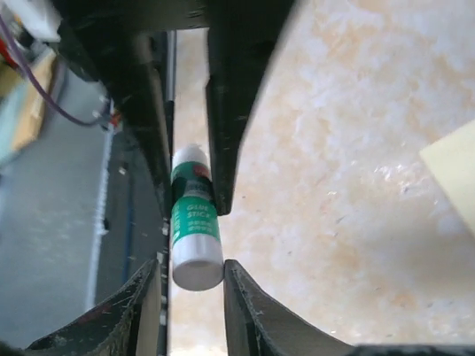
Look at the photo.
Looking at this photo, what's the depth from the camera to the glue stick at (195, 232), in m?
About 0.144 m
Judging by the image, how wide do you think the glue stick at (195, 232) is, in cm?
About 1.8 cm
